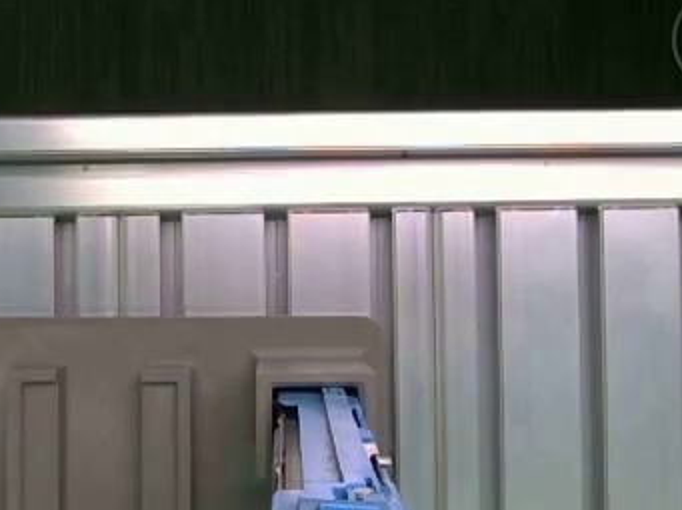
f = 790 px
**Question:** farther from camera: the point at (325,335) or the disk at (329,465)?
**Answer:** The point at (325,335)

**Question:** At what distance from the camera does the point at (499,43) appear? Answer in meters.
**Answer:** 1.123m

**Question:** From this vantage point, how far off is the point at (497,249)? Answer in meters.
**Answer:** 0.306m

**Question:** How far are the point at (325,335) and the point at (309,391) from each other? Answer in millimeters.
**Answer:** 35mm

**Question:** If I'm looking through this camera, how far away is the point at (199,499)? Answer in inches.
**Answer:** 11.3in

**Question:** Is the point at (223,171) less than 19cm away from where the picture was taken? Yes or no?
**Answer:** No

